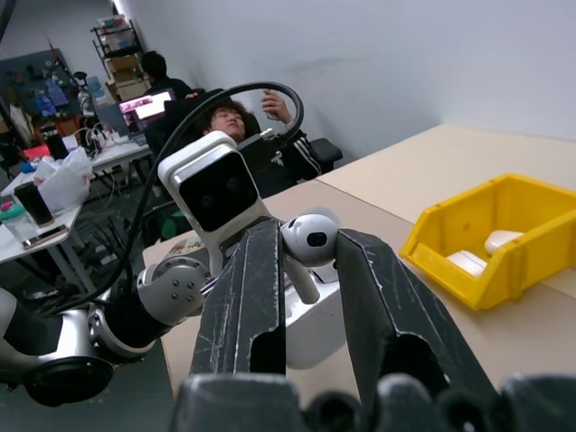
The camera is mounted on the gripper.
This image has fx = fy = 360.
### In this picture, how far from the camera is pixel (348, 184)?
It's roughly 749 mm from the lens.

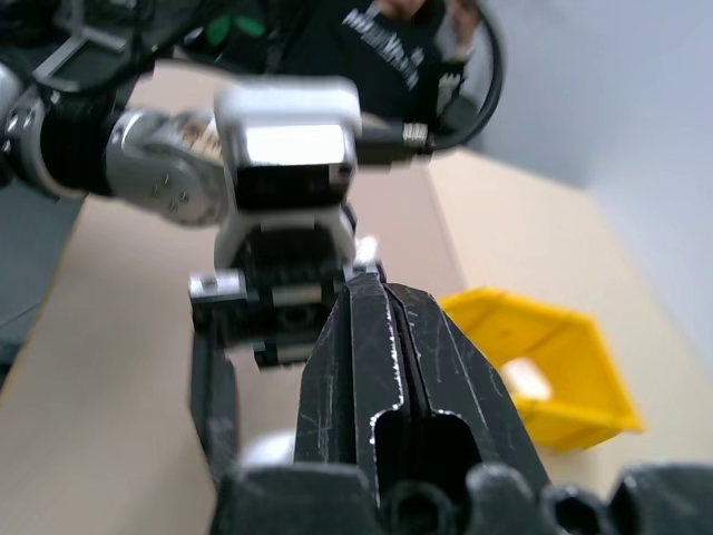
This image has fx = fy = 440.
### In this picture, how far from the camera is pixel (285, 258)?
It's roughly 169 mm from the lens.

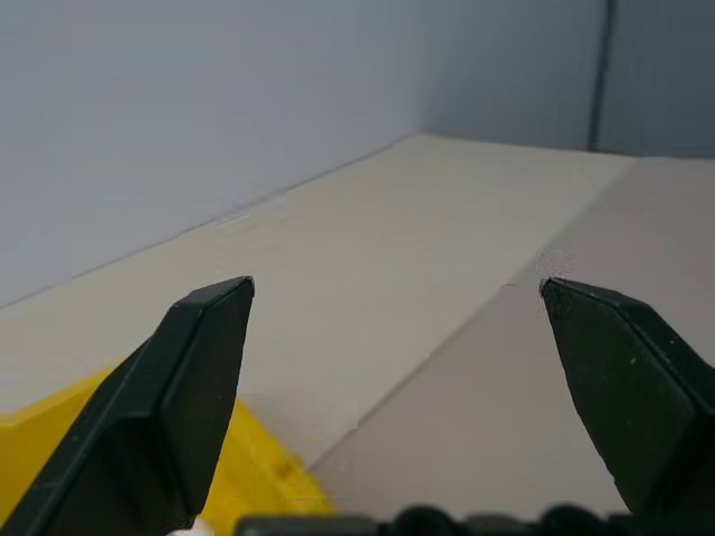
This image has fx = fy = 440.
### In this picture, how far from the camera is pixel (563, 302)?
It's roughly 92 mm from the lens.

